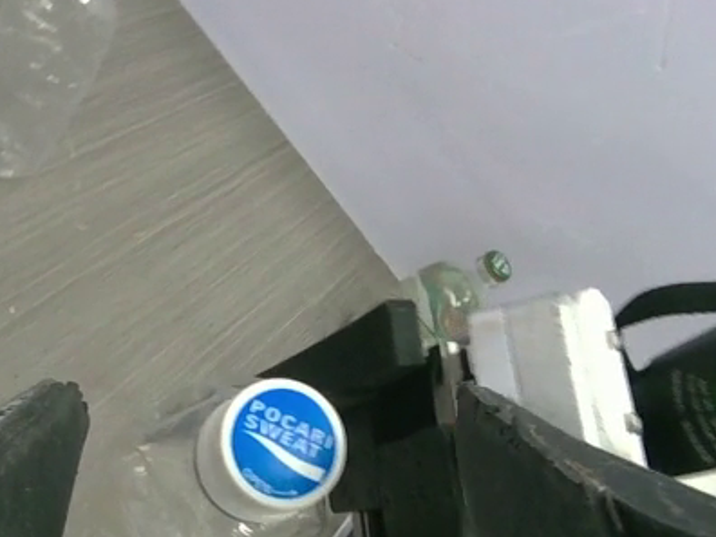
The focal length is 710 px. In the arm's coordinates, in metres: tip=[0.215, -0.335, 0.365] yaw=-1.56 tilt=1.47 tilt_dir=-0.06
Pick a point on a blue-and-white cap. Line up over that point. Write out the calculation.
Blue-and-white cap: pixel (282, 440)
Going straight down, the gripper lands at: (247, 417)
Offset right in the picture: about 0.009 m
Offset up in the picture: about -0.004 m
Picture right, in the arm's axes = (cos(yaw), sin(yaw)) = (cos(-1.56), sin(-1.56)) = (0.011, -1.000)
Picture up, in the arm's axes = (-sin(yaw), cos(yaw)) = (1.000, 0.011)
Move = offset right * picture right + offset up * picture up = 0.009 * (0.011, -1.000) + (-0.004) * (1.000, 0.011) = (-0.004, -0.009) m
Target = tip + move = (0.215, -0.335) + (-0.004, -0.009) = (0.211, -0.344) m
Length of the move = sqrt((-0.004)^2 + (-0.009)^2) = 0.010 m
Lined up to begin with (within 0.02 m)? 0.010 < 0.02, so yes
